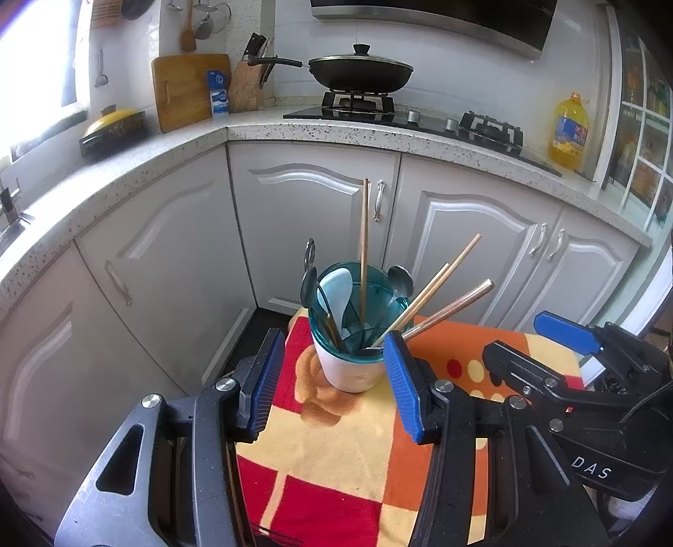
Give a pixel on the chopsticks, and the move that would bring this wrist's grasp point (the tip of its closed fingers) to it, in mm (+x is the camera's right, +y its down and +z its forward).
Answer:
[456,263], offset (126, -47, 113)

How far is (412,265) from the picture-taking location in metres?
0.694

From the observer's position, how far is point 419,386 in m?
0.079

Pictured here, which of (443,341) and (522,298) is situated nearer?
(443,341)

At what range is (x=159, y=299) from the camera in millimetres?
483

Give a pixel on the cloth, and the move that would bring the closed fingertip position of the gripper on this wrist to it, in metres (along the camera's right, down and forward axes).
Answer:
(345,441), offset (0.016, 0.175, 0.148)

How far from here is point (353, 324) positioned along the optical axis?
0.329 m

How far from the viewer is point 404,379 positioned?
8.7 cm

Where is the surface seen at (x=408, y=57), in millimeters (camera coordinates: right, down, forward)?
(297, -853, 717)

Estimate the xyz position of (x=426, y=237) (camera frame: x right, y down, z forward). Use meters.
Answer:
(0.238, -0.095, 0.628)

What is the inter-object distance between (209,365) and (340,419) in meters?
0.601

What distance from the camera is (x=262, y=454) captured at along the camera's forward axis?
0.258m

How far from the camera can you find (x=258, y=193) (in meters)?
0.669

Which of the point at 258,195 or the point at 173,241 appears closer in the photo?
the point at 173,241

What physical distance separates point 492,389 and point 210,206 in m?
0.733

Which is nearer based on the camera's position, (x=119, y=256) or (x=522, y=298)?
(x=119, y=256)

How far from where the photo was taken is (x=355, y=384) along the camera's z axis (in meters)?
0.300

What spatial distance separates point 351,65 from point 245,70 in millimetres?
459

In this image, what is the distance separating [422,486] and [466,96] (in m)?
1.186
